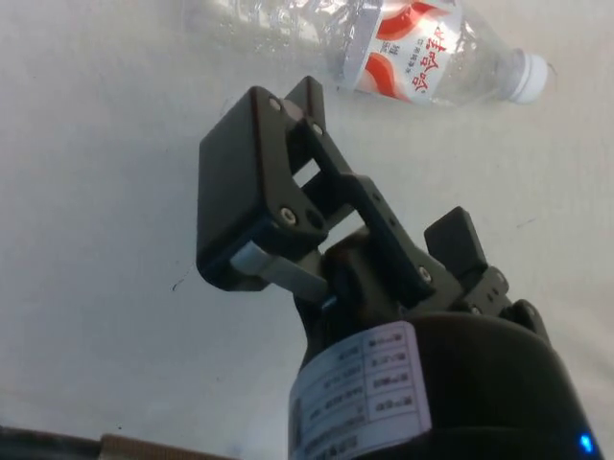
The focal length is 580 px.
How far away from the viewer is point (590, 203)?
475 mm

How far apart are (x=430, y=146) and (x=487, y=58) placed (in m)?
0.097

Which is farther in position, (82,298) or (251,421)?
(251,421)

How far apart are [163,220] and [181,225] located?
0.048ft

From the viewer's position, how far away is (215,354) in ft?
1.857

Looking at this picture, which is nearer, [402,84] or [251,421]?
[402,84]

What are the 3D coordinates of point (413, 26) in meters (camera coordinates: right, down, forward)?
(0.060, -0.121, 0.332)

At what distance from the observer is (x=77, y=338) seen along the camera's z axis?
21.52 inches

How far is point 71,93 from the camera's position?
0.405 meters

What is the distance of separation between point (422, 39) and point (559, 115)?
15.2 cm

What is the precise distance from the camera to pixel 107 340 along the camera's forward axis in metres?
0.550

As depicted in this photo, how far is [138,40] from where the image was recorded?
1.265 feet

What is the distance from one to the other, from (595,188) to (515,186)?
0.064 meters

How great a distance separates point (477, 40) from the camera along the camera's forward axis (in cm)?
34.2

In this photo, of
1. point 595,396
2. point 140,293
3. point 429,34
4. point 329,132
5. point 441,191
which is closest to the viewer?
point 429,34

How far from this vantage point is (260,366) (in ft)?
1.901

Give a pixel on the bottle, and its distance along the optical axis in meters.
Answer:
(384, 39), 0.335 meters

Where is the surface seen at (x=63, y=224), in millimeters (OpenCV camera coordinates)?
(-196, -12, 470)
